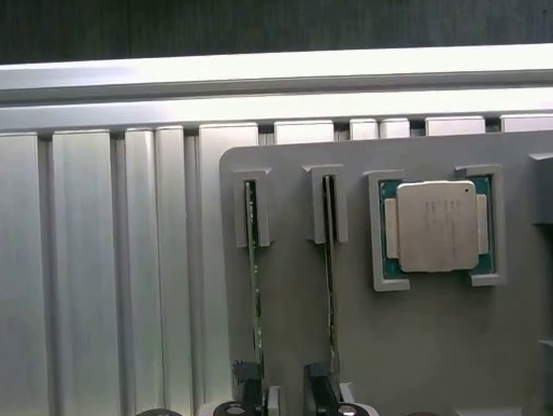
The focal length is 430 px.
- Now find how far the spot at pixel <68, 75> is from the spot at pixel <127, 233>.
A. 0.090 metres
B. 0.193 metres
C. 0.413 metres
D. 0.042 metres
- A. 0.090 metres
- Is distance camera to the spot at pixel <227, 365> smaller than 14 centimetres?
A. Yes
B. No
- B. No
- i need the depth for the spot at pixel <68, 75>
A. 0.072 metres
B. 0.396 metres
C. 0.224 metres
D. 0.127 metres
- C. 0.224 metres
